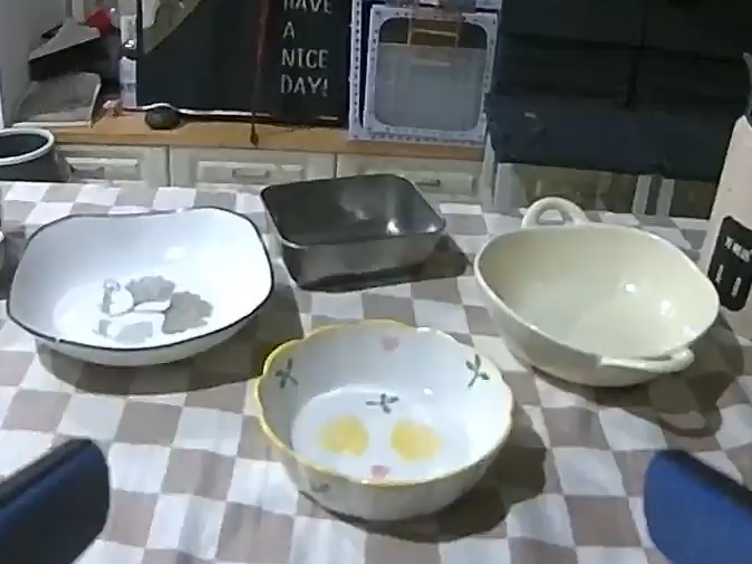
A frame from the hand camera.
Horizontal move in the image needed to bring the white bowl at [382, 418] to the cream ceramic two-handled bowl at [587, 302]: right.
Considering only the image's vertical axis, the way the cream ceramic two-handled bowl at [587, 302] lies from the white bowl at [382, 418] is up.
